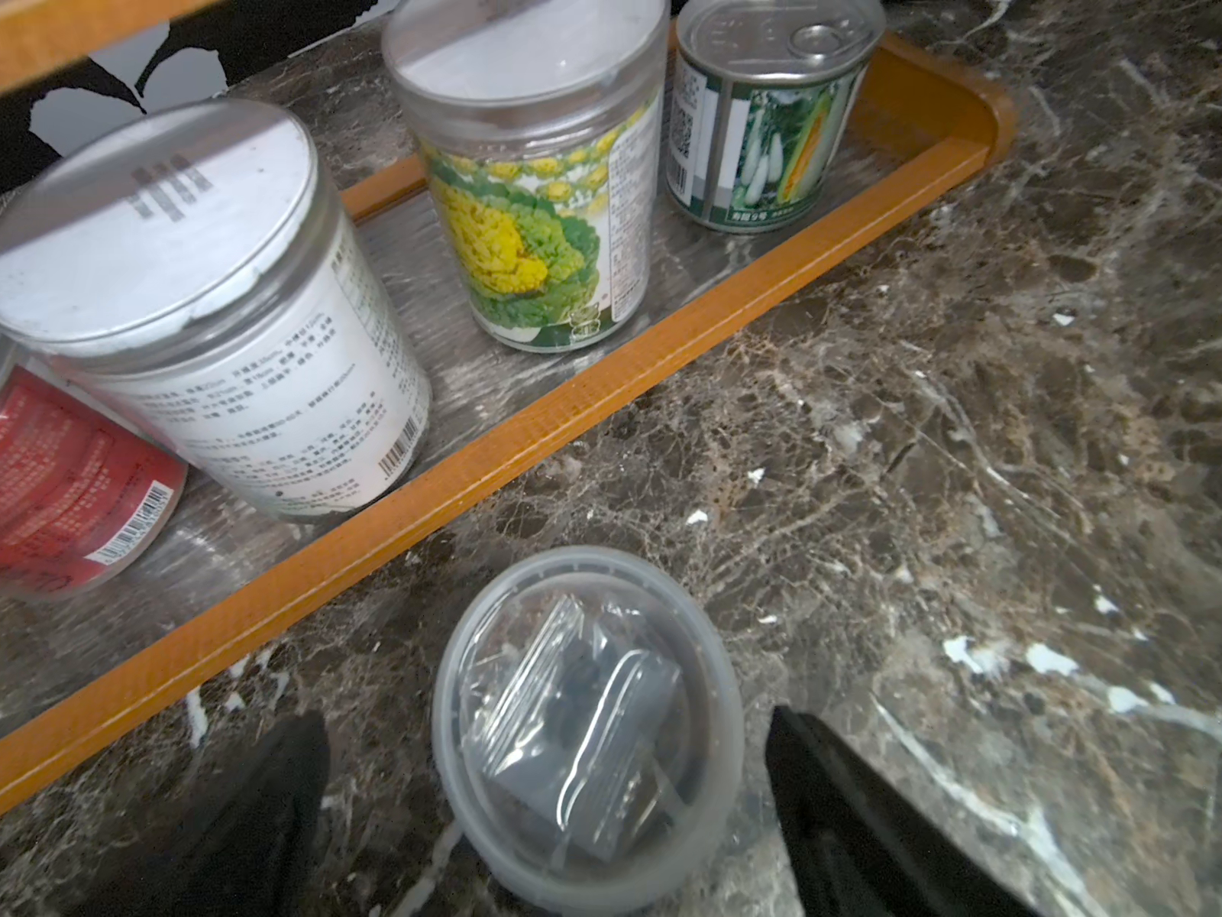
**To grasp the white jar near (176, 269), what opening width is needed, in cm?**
8.2 cm

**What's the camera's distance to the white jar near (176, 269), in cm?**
11.4 cm

